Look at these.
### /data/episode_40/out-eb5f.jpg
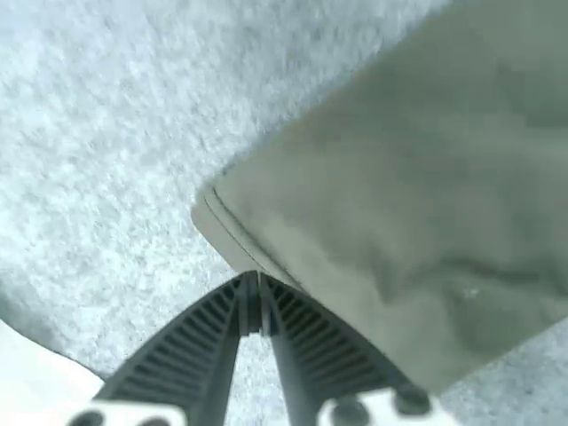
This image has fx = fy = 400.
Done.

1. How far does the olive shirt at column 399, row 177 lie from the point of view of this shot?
19.7 centimetres.
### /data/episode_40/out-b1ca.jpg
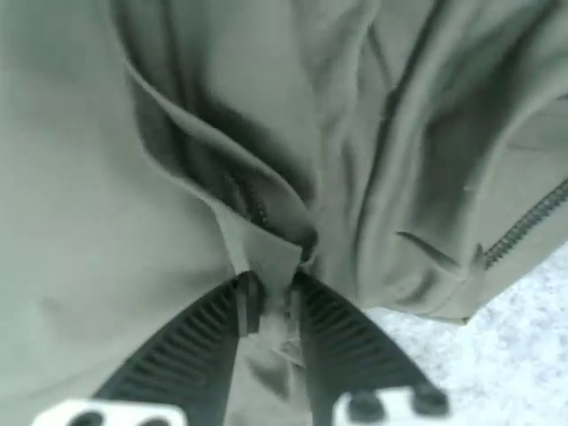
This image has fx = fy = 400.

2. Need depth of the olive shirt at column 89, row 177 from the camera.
14.6 centimetres.
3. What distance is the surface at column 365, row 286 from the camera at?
15.1 centimetres.
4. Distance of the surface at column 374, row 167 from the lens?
14.0 centimetres.
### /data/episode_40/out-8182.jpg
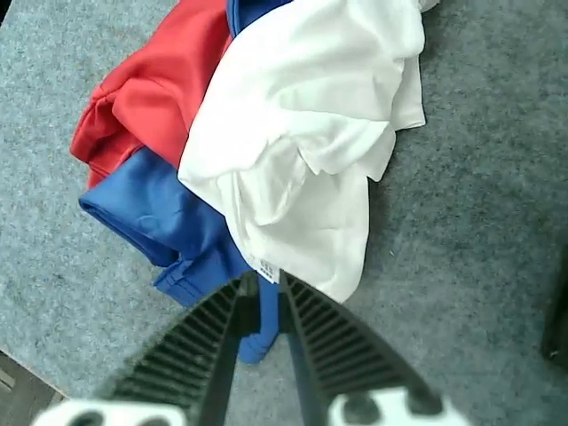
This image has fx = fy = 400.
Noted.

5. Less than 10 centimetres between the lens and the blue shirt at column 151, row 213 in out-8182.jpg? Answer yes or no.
No.
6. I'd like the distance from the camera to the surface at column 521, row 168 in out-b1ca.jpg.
13.8 centimetres.
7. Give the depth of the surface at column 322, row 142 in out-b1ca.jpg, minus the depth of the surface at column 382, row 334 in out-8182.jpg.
-14.4 centimetres.
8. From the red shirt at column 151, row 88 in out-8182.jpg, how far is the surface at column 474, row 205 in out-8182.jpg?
22.6 centimetres.
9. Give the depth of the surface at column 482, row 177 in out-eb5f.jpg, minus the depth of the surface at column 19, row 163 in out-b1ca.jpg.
4.8 centimetres.
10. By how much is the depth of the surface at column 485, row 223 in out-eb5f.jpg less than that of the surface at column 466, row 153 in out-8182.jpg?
8.1 centimetres.
